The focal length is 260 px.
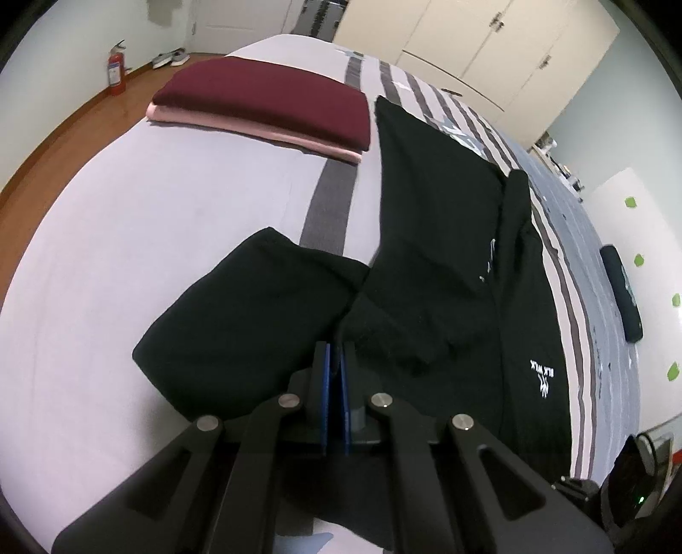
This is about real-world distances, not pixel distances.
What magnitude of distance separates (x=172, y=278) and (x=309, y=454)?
167 millimetres

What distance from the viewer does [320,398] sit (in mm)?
77

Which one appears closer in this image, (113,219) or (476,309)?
(113,219)

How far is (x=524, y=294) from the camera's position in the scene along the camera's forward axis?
0.957 feet

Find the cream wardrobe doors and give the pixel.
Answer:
[493, 39]

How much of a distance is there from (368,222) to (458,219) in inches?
5.56

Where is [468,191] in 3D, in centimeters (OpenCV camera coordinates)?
(21.2, -14.1, 36.5)

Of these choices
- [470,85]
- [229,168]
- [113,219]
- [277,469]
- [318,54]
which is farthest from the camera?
[470,85]

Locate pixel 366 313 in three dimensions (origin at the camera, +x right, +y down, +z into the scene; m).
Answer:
(0.023, 0.025, 0.191)

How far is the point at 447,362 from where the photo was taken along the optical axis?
0.196 m

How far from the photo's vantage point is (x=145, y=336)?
13.6 cm

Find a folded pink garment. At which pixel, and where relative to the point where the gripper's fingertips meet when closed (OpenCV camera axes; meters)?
(255, 129), offset (-0.091, -0.205, 0.125)

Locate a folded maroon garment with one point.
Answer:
(273, 98)

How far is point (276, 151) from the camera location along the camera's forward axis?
0.889 feet

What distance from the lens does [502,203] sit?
0.398 meters

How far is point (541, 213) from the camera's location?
51.2cm

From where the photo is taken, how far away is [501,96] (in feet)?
3.527

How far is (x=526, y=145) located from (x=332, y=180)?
189.2 centimetres

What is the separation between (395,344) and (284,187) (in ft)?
0.590

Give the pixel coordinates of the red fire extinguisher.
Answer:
[116, 68]

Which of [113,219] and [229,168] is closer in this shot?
[113,219]
